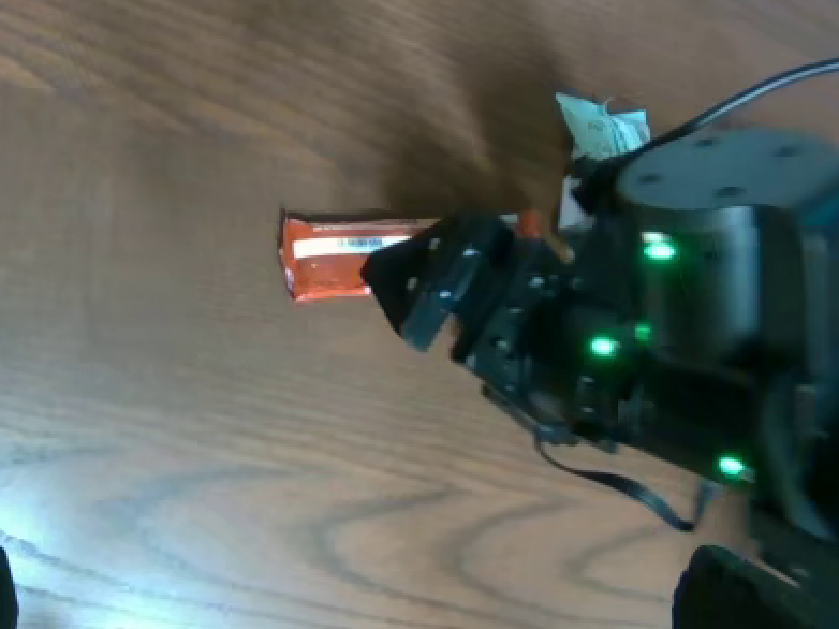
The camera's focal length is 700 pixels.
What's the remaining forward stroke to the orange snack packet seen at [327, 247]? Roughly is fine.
32 cm
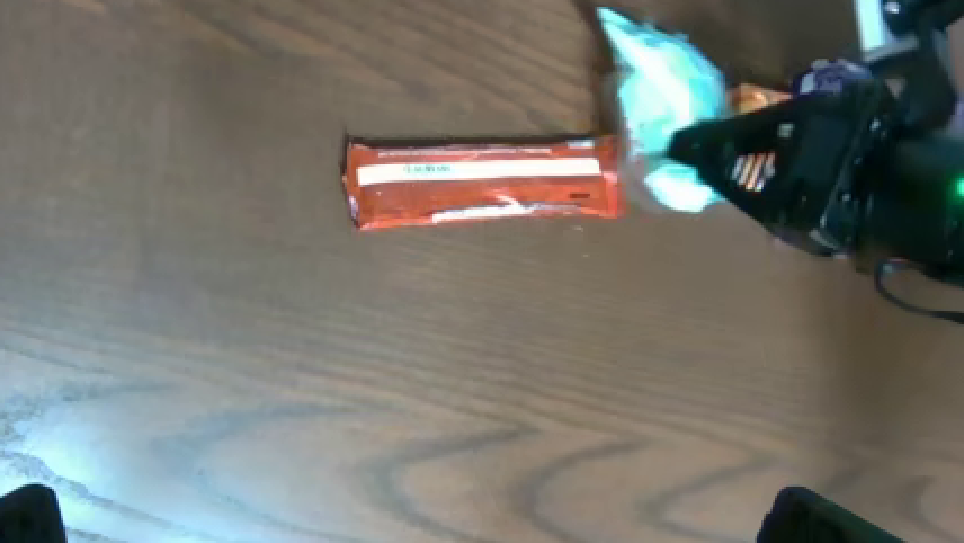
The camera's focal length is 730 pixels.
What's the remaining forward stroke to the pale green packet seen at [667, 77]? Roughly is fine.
31 cm
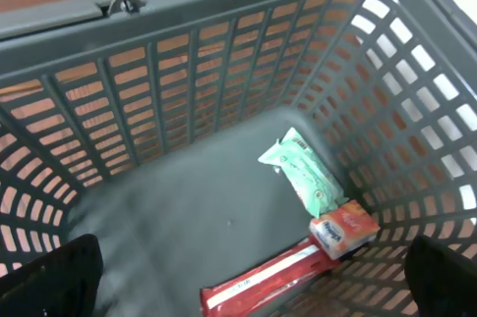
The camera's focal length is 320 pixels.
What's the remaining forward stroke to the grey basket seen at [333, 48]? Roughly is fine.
30 cm
